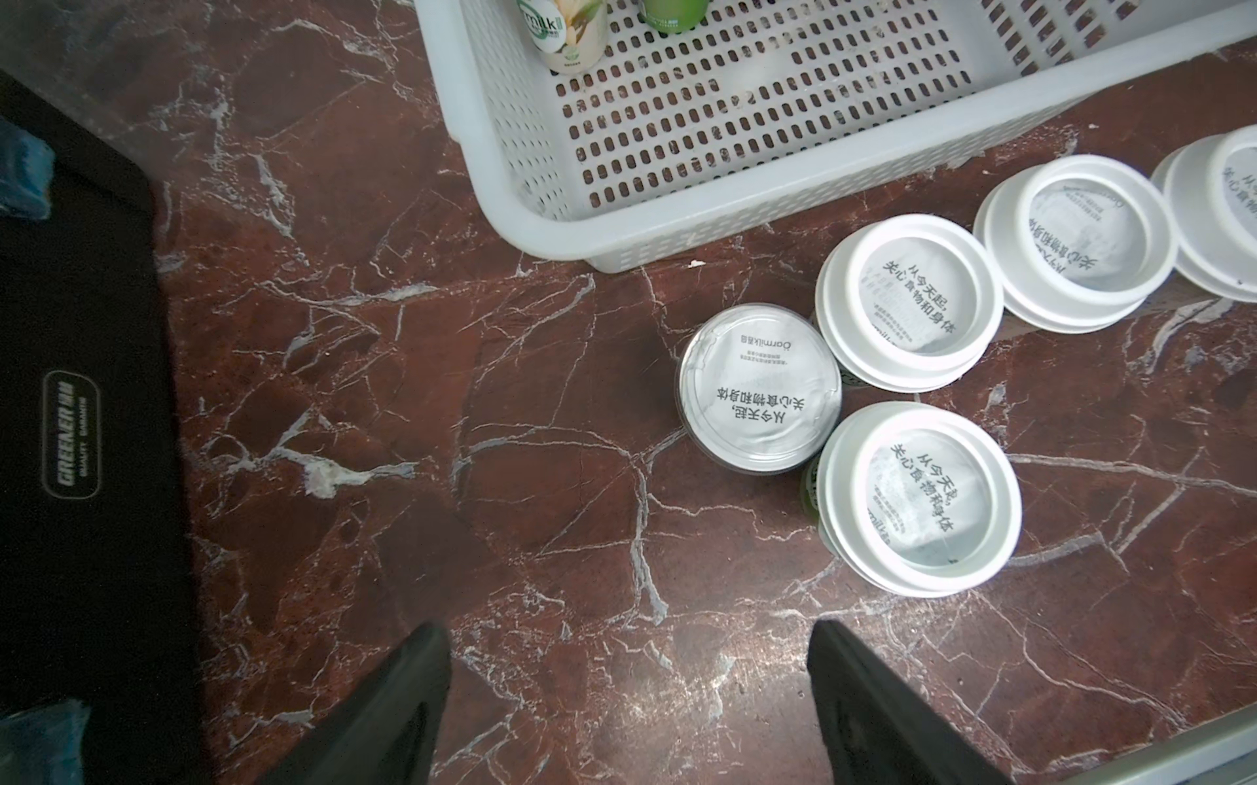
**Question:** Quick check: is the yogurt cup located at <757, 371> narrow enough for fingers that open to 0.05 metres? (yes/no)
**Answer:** no

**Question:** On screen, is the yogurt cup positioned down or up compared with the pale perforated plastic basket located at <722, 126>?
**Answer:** down

